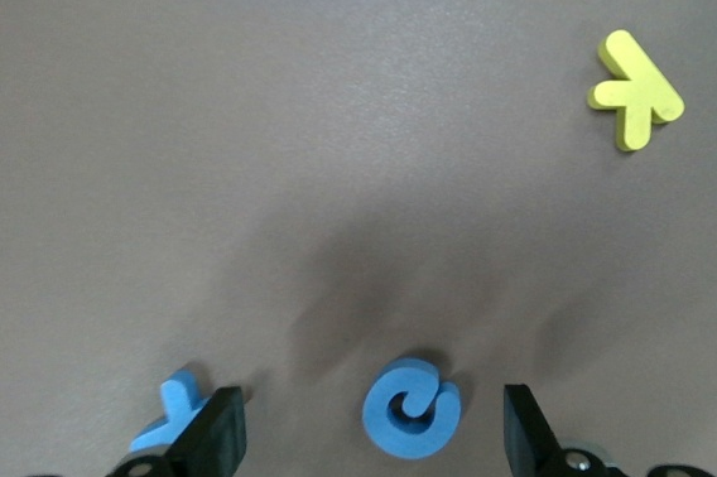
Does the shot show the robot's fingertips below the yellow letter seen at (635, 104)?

Yes.

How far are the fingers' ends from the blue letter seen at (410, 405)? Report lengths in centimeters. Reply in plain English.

From the end effector fingertips to the blue letter seen at (410, 405) it is 1.3 centimeters.

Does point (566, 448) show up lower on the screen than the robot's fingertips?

Yes.

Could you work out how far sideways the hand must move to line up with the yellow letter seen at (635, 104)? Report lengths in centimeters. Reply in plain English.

Laterally, the yellow letter seen at (635, 104) lies away from the gripper tips by 8.2 centimeters right.

